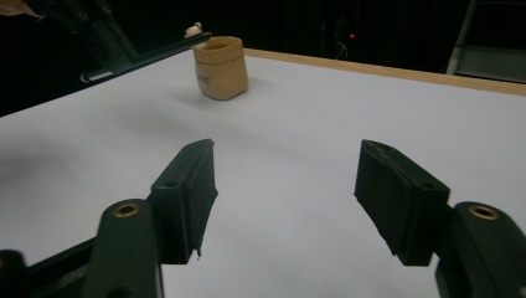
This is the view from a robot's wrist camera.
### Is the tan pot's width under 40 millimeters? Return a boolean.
false

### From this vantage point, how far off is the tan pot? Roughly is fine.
~387 millimeters

